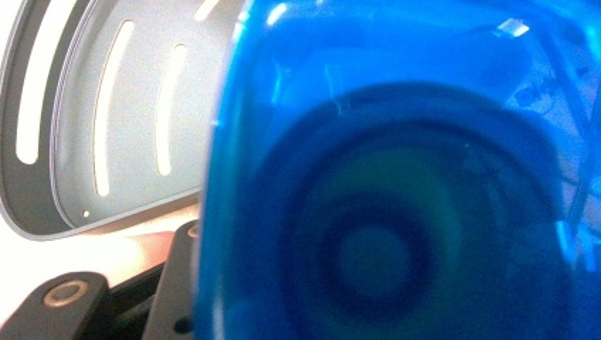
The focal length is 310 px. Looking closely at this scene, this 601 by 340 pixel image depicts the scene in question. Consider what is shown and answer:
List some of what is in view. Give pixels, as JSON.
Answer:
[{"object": "clear blue bottle", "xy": [397, 186]}]

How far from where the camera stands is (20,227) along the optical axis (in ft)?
0.511

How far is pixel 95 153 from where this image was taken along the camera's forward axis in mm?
195

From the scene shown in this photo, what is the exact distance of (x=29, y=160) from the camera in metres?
0.178

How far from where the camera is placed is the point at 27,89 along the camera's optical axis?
0.178 metres

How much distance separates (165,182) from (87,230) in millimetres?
48

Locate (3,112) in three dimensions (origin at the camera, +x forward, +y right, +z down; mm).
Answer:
(162, -158, -31)

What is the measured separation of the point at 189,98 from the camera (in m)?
0.200

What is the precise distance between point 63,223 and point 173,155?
0.248 ft

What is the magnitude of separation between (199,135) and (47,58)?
10.3 cm

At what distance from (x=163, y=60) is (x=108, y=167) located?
7.9cm

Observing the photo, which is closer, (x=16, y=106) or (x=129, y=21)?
(x=16, y=106)

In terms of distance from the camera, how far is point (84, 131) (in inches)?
7.74

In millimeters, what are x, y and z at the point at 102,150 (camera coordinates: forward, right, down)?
(195, -126, -13)

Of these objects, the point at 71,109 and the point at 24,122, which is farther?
the point at 71,109

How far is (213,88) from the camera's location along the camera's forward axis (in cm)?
20.1

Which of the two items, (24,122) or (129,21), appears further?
(129,21)

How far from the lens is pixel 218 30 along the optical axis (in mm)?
206
